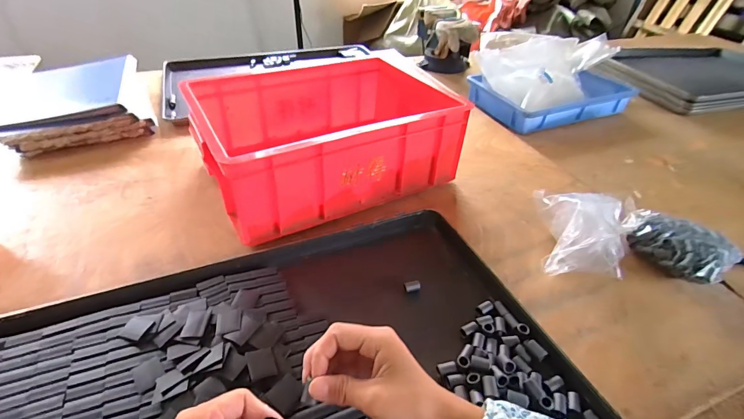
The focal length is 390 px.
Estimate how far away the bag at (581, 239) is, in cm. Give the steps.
Edge pixels: (538, 209), (623, 209)
Actual size ≈ 12.4 cm
Apparent size = 623 - 538 = 85 px
Distance = focal length × actual size / apparent size = 390 × 12.4 / 85 = 56.9 cm
